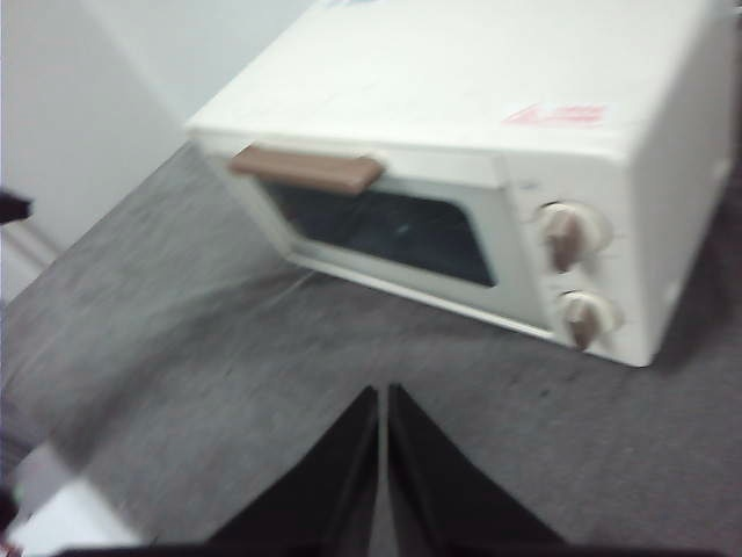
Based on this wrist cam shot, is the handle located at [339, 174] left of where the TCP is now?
yes
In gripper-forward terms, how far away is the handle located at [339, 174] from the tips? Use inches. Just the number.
8.9
